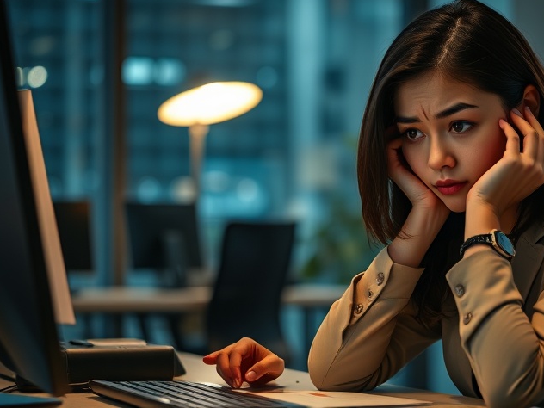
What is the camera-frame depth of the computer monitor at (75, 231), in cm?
398.0
